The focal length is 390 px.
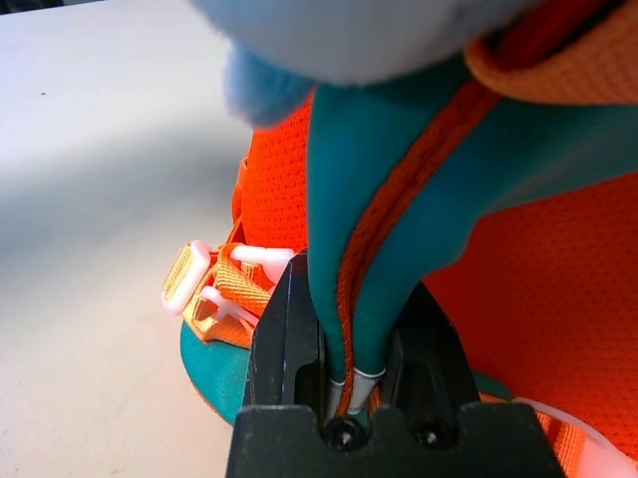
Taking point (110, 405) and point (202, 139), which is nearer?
point (110, 405)

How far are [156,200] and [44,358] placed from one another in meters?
0.141

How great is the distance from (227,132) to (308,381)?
0.360 metres

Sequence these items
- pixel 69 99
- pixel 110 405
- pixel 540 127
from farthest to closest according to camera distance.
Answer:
pixel 69 99 > pixel 110 405 > pixel 540 127

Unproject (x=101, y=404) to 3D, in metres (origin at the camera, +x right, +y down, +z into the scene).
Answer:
(-0.109, 0.085, 0.199)

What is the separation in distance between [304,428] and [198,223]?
256mm

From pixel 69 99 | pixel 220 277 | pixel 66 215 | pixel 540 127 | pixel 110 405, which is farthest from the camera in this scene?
pixel 69 99

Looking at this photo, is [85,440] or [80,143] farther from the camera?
[80,143]

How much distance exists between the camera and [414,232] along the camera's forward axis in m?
0.067

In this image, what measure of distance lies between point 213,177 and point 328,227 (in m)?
0.292

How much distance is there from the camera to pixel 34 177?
1.053 ft

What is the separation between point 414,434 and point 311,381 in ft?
0.072

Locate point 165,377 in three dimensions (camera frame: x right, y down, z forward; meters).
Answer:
(-0.080, 0.076, 0.212)

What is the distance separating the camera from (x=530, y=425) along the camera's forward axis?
61 millimetres

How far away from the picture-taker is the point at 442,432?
0.204 feet

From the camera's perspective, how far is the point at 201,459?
18.5cm

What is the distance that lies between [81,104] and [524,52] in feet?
1.567

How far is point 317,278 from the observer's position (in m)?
0.078

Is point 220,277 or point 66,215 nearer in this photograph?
point 220,277

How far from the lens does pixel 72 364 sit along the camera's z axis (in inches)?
8.34

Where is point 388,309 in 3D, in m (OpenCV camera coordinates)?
(0.015, 0.014, 0.079)

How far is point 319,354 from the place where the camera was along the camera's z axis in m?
0.078

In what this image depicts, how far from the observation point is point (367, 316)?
8.0 centimetres
